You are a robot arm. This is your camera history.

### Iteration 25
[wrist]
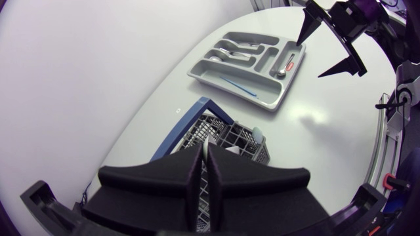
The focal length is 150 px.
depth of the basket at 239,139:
24.0cm.
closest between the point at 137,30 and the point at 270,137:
The point at 270,137.

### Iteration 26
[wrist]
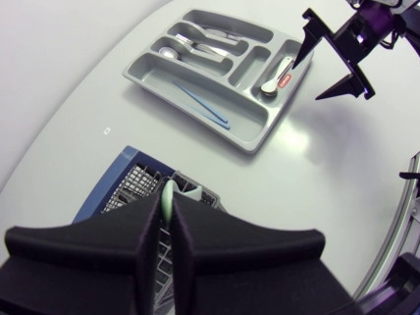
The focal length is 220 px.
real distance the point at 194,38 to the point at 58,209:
55.8cm.
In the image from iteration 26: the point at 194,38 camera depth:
52.5cm.
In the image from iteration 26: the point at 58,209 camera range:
43.2cm.
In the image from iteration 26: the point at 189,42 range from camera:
52.1cm.
